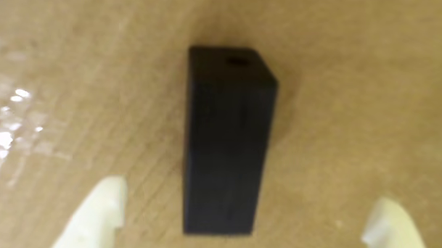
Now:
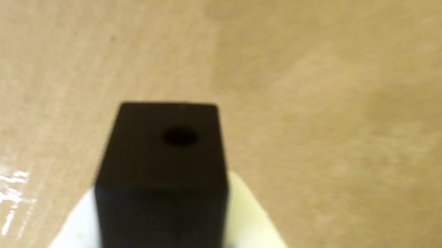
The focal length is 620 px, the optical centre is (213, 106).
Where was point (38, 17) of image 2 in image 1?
out of view
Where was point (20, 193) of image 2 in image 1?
[54, 147]
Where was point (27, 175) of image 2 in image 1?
[64, 125]
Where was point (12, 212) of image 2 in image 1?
[41, 168]
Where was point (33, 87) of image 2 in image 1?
[86, 15]
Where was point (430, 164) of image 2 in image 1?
out of view
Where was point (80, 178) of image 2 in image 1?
[129, 135]
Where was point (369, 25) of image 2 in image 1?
out of view
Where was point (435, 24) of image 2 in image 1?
out of view
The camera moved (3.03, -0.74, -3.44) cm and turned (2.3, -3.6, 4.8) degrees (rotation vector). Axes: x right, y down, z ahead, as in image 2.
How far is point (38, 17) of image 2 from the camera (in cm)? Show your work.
Match in image 1: out of view, so can't triangulate
Depth ≈ 17.3 cm
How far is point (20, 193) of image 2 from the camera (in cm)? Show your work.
Match in image 1: (54, 147)
Lens distortion: small
Corrected for the turn = (54, 147) rotated by (-2.3, 3.6, -4.8) degrees = (99, 183)
Disparity in x = 99 - 20 = 79 px
Pixels from centre = 99 - 213 = -114 px
Depth = (focal length · move right - pixels from centre · move ahead) / disparity = (620 · 3.03 - (-114) · (-3.44)) / 79 = (1878.6 - 392.16) / 79 = 1486.44 / 79 = 18.8 cm
